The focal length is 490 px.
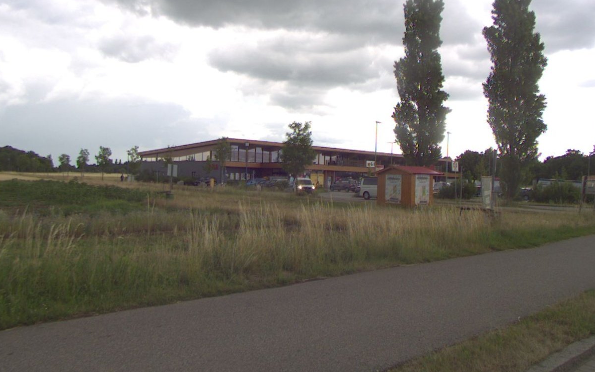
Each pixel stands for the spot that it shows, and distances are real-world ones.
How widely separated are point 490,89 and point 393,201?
31.9 feet

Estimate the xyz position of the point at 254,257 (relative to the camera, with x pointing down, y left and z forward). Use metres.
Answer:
(1.06, 0.67, 7.63)

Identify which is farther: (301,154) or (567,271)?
(301,154)

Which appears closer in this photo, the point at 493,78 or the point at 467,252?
the point at 467,252

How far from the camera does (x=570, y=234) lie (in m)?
14.6

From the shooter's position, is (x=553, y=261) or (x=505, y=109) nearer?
(x=553, y=261)

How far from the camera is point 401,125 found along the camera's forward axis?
37902mm

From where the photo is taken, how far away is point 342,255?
9.17 meters

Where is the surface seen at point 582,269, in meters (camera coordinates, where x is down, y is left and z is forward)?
(1.37, -4.85, 8.74)

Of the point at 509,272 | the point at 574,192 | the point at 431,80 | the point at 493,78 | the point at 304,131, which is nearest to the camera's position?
the point at 509,272

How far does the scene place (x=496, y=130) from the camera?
3240 cm

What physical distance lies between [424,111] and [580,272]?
2988 cm

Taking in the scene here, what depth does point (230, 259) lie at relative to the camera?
780 cm

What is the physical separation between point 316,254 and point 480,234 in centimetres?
526

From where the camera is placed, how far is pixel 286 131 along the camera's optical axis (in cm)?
4714

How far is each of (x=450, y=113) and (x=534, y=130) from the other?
25.1 ft

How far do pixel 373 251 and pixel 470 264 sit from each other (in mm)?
1711

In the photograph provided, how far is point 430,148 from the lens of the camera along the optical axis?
3761 cm

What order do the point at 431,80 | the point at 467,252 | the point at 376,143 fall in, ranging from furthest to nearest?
the point at 376,143
the point at 431,80
the point at 467,252

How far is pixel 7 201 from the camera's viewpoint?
2829 cm

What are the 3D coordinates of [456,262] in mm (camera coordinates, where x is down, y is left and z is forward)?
(1369, -2915, 9289)

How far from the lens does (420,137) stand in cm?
3764

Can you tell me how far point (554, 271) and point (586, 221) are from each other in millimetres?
12137
